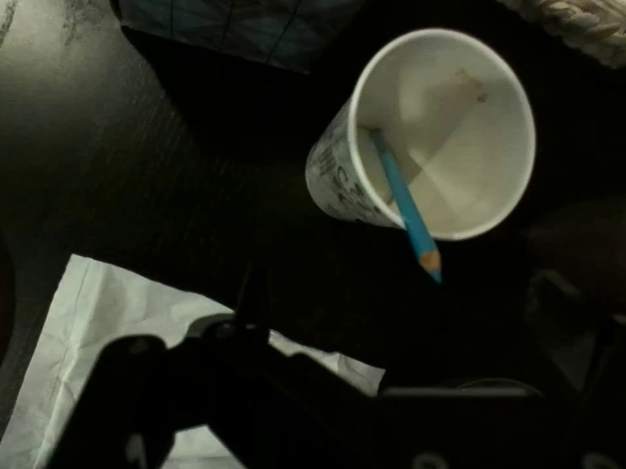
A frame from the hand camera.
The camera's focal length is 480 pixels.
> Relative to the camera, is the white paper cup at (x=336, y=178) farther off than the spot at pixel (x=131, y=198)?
no
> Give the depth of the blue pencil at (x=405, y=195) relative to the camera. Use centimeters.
about 19.8cm
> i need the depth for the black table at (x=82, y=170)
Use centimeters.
about 25.9cm
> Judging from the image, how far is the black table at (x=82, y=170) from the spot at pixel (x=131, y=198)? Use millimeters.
about 29mm
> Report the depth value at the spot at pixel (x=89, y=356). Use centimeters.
about 24.5cm
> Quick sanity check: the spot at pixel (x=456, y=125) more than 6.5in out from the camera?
yes
